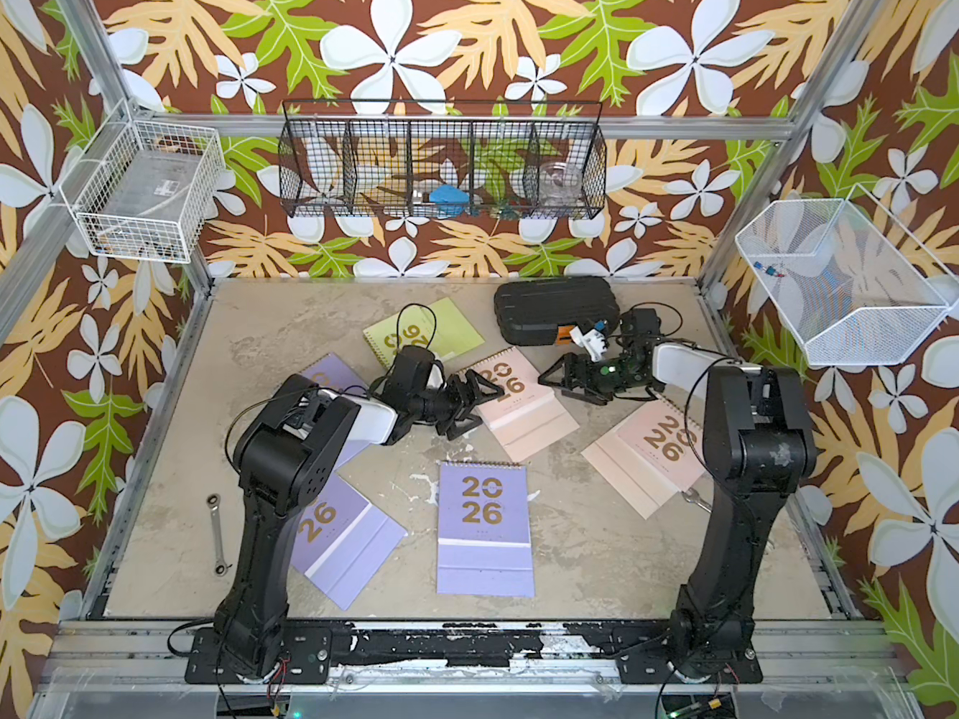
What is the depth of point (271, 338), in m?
1.132
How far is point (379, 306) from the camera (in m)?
1.187
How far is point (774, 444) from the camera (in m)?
0.562
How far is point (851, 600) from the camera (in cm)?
85.1
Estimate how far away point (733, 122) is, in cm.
95.8
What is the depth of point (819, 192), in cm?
91.1
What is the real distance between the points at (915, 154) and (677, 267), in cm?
54.7
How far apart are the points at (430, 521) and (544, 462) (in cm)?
23.3
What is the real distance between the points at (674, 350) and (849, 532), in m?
0.457
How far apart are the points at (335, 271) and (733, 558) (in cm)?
96.5
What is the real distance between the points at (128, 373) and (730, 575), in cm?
99.8
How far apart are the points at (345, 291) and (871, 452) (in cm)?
100.2
